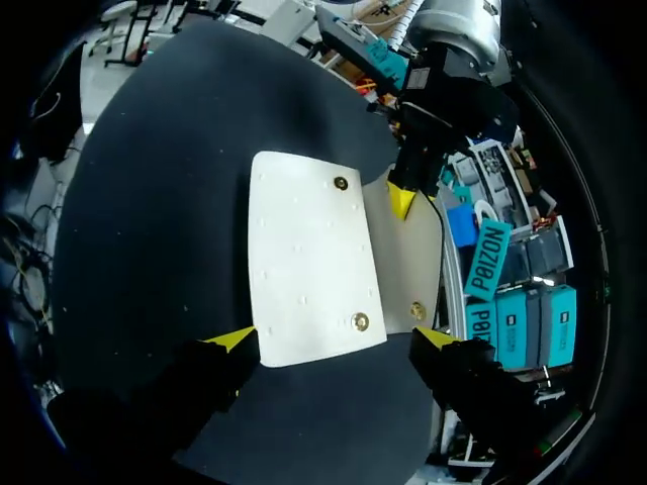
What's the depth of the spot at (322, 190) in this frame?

221 millimetres.

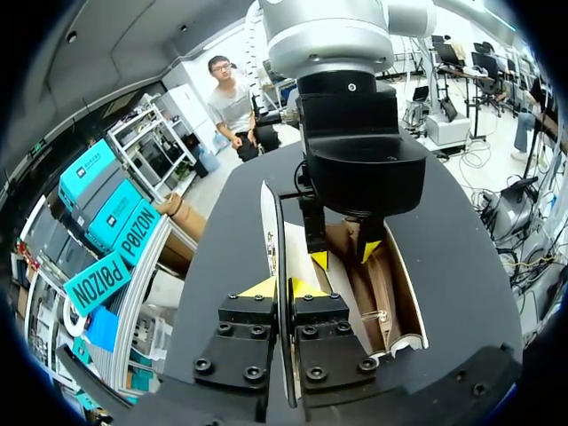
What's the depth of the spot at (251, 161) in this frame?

763 millimetres.

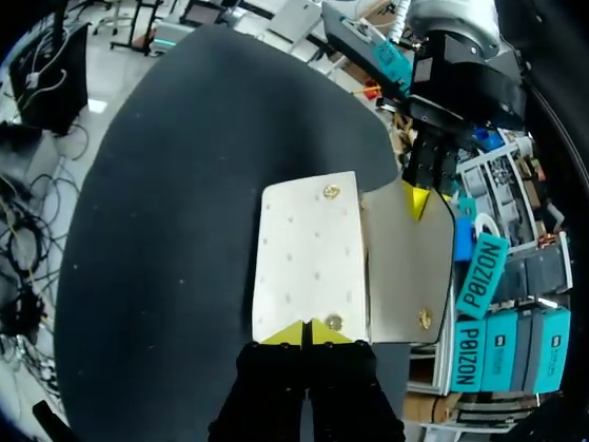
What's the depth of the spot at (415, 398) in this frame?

673 millimetres.

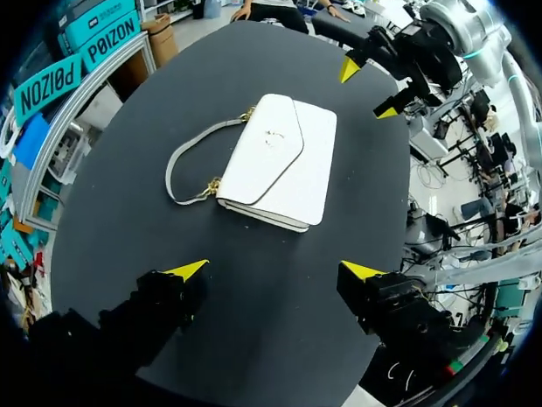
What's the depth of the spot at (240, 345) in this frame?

211 millimetres.

